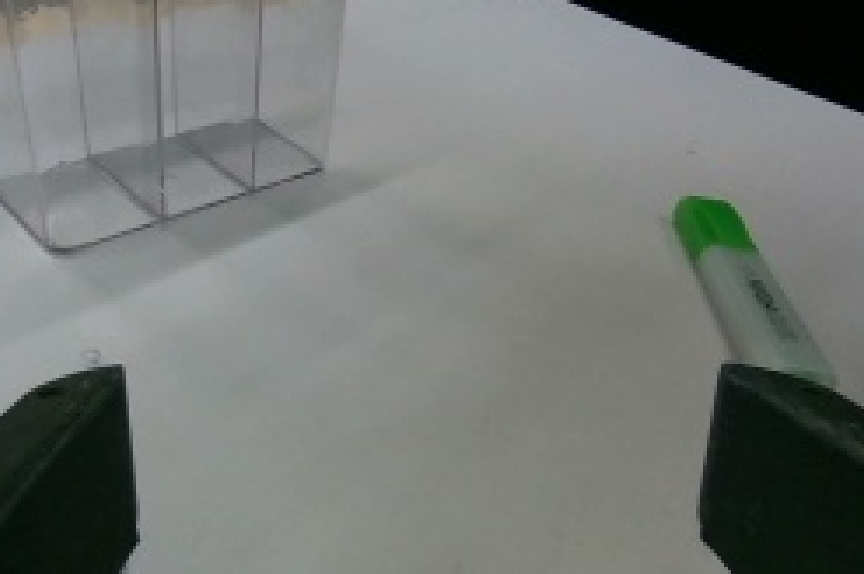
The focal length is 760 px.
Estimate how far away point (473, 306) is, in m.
0.274
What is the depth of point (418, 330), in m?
0.259
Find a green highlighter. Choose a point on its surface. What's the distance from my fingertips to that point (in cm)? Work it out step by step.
Where the fingertips would meet: at (424, 404), depth ≈ 11.4 cm
Green highlighter: at (750, 295), depth ≈ 27.5 cm
Forward = object depth - fingertip depth = 27.5 - 11.4 = 16.1 cm
Right of the fingertips ≈ 13.2 cm
Down from the fingertips ≈ -2.9 cm
Distance = sqrt(forward^2 + right^2 + down^2) = sqrt(16.1^2 + 13.2^2 + (-2.9)^2) = 21.0 cm
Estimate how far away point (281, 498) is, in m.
0.200
